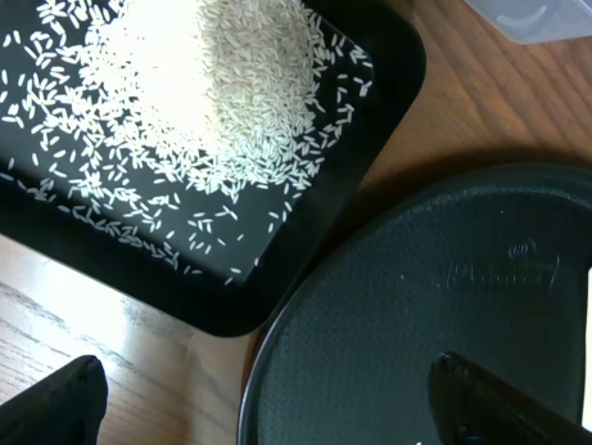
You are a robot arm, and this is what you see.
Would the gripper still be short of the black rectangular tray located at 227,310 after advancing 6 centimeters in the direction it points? yep
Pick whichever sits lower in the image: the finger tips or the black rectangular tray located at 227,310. the finger tips
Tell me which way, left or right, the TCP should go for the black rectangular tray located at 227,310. left
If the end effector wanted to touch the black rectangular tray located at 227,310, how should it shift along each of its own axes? 2.4 centimeters to the left, 8.1 centimeters down, 13.1 centimeters forward
